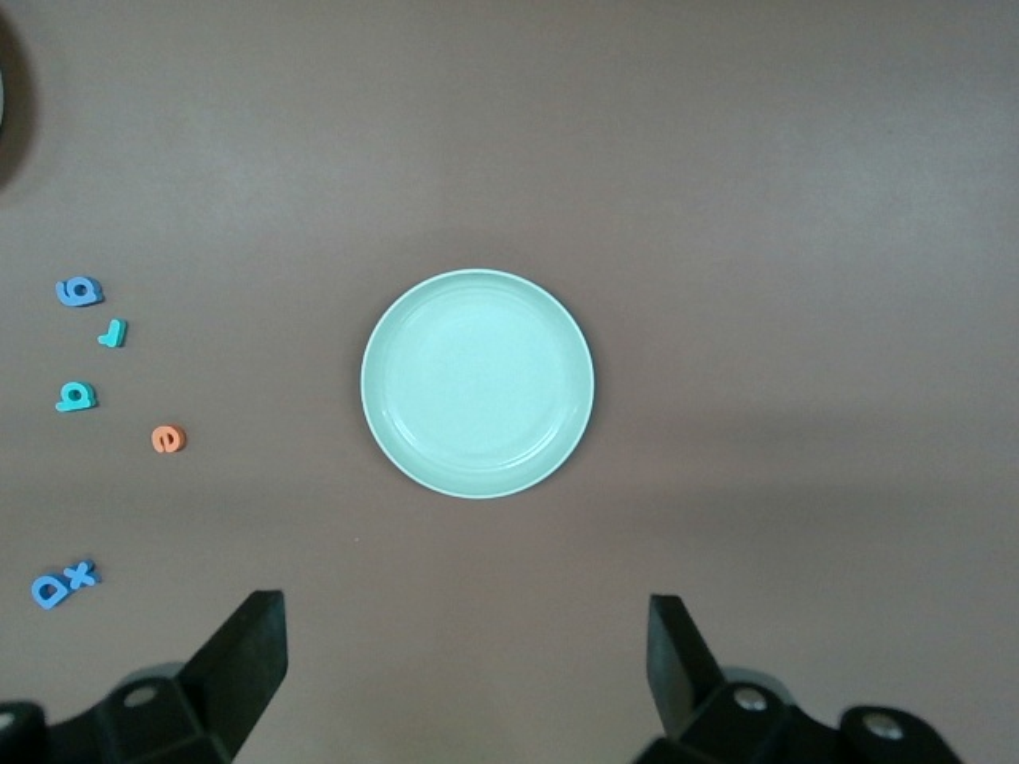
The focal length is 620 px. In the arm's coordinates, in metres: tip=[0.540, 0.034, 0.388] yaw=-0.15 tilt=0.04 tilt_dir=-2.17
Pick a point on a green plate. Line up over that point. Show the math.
Green plate: pixel (475, 384)
Where the gripper would land: (503, 387)
Gap right in the image: about -0.026 m
Gap up in the image: about 0.003 m
Image right, in the arm's axes = (cos(yaw), sin(yaw)) = (cos(-0.15), sin(-0.15)) = (0.989, -0.149)
Image up, in the arm's axes = (-sin(yaw), cos(yaw)) = (0.149, 0.989)
Move = gap right * image right + gap up * image up = -0.026 * (0.989, -0.149) + 0.003 * (0.149, 0.989) = (-0.025, 0.007) m
Goal = tip + move = (0.540, 0.034) + (-0.025, 0.007) = (0.515, 0.041) m
Length of the move = sqrt((-0.025)^2 + 0.007^2) = 0.026 m
Lined up already (within 0.02 m)? 0.026 >= 0.02, so no
